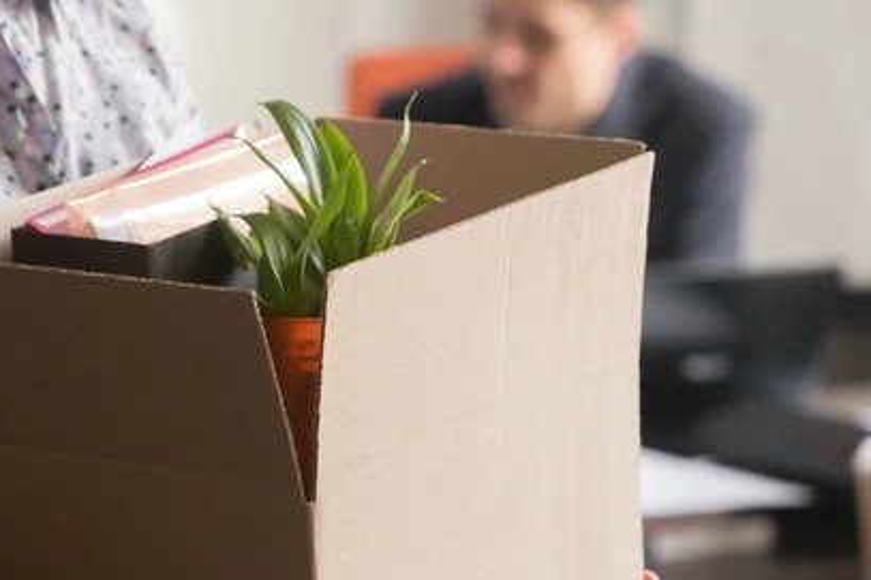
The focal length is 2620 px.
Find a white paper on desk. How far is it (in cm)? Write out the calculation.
Location: (709, 489)
Edge pixels: (640, 482), (812, 497)
Size in pixels = sqrt((812 - 640)^2 + (497 - 482)^2) = 173 px
Actual size ≈ 19.7 cm
Depth = focal length * actual size / size in pixels = 2620 * 19.7 / 173 = 298.3 cm
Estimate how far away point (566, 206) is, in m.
1.803
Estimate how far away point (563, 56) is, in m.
4.226
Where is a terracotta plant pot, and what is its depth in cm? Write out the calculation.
Location: (298, 384)
Edge pixels: (292, 319), (311, 495)
Size in pixels = sqrt((311 - 292)^2 + (495 - 319)^2) = 177 px
Actual size ≈ 11.6 cm
Depth = focal length * actual size / size in pixels = 2620 * 11.6 / 177 = 171.7 cm
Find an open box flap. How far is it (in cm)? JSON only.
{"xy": [108, 369], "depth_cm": 171.7}
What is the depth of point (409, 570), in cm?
174.7
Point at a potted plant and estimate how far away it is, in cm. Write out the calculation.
Location: (317, 251)
Edge pixels: (309, 495), (339, 131)
Size in pixels = sqrt((339 - 309)^2 + (495 - 131)^2) = 365 px
Actual size ≈ 24.7 cm
Depth = focal length * actual size / size in pixels = 2620 * 24.7 / 365 = 177.3 cm
